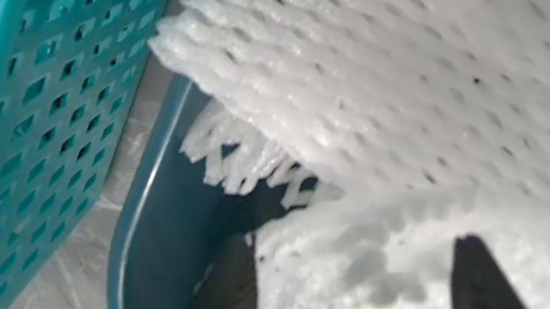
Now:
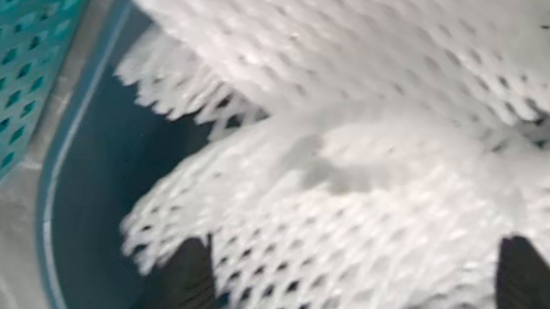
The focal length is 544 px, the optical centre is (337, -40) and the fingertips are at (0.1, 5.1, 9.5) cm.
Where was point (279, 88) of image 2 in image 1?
[355, 171]
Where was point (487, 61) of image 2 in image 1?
out of view
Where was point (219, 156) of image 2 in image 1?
[292, 240]
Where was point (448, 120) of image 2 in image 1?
out of view
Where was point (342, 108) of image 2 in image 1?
[424, 199]
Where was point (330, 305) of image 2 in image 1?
out of view
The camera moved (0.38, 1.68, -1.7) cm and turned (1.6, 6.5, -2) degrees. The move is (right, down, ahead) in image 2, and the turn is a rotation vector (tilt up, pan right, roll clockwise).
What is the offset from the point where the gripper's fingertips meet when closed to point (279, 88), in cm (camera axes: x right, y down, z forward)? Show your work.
Same point in image 1: (355, 171)
Lens distortion: small
With the camera's turn undone = (355, 171) rotated by (-1.6, -6.5, 2) degrees = (285, 189)
Disparity in y = 189 − 88 = 101 px
Pixels from centre = 189 − (-40) = 229 px
Depth = (focal length × move down − pixels from centre × move ahead) ÷ disparity = (544 × 1.68 − 229 × (-1.7)) ÷ 101 = (913.92 − (-389.3)) ÷ 101 = 1303.22 ÷ 101 = 12.9 cm
Right of the camera = (x − centre x) × depth ÷ focal length = (279 − 337) × 12.9 ÷ 544 = -1.4 cm
Down from the camera = (y − centre y) × depth ÷ focal length = (88 − (-40)) × 12.9 ÷ 544 = 3.0 cm
From the fingertips = (right, down, depth) − fingertips = (-1.4, 3.0, 12.9) − (0.1, 5.1, 9.5) = (-1.5, -2.1, 3.4) cm
If I closed now, would that point be between the fingertips? no
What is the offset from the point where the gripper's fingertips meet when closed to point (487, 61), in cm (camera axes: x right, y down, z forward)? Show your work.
Same point in image 1: out of view, so can't triangulate
Estimated depth ≈ 12.7 cm
Right of the camera ≈ 3.5 cm
Down from the camera ≈ 2.2 cm
From the fingertips = (right, down, depth) − fingertips = (3.5, 2.2, 12.7) − (0.1, 5.1, 9.5) = (3.4, -2.9, 3.2) cm
If I closed now, would that point be between the fingertips? no
